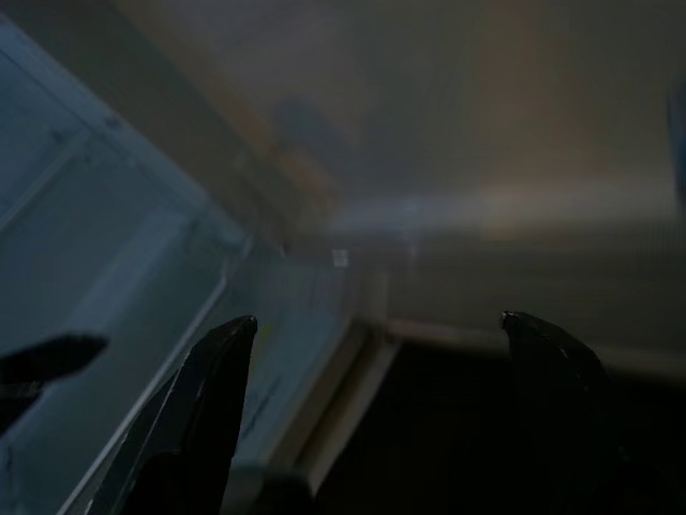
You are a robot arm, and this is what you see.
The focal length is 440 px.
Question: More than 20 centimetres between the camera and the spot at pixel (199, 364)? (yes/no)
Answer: No

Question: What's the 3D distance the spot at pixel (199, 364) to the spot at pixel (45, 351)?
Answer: Just about 28.0 centimetres.

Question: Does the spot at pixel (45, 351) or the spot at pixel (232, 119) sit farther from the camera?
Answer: The spot at pixel (232, 119) is the farther one.

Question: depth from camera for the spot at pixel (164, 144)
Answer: That's 36.1 centimetres.

